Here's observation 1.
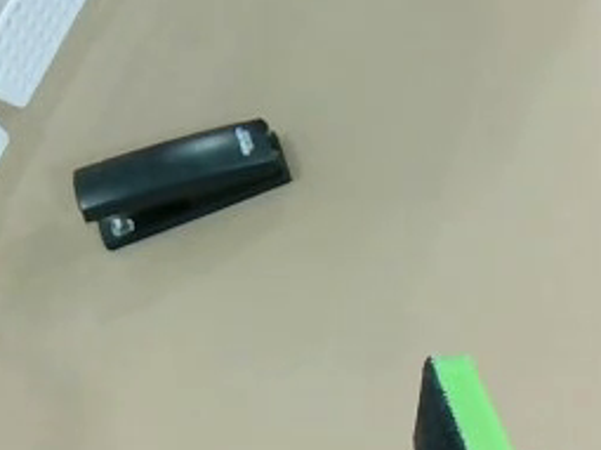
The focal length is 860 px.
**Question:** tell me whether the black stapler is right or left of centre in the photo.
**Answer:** left

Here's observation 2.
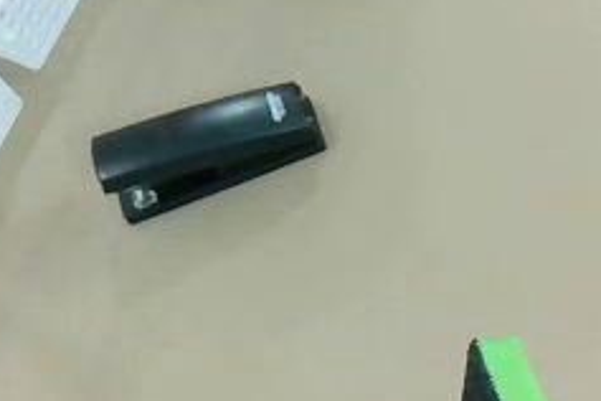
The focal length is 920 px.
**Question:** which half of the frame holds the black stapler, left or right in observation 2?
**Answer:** left

